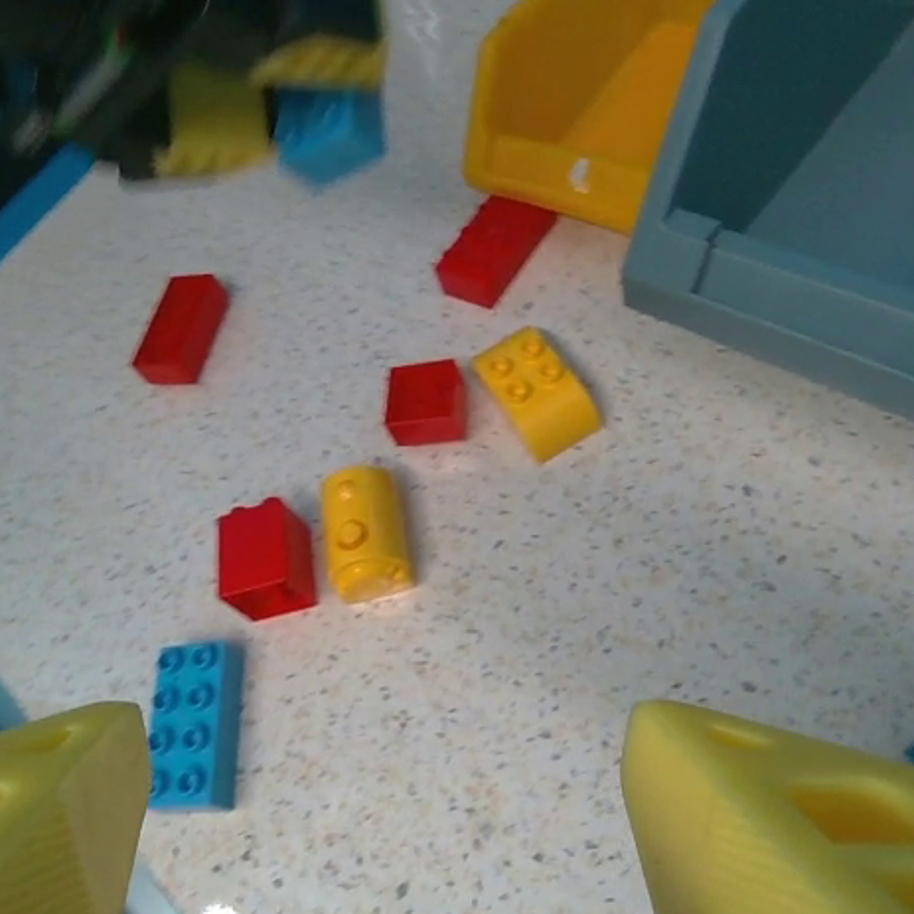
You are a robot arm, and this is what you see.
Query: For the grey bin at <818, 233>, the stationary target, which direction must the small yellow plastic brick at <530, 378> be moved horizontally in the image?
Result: right
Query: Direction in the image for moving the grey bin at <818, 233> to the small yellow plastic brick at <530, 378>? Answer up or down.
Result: down
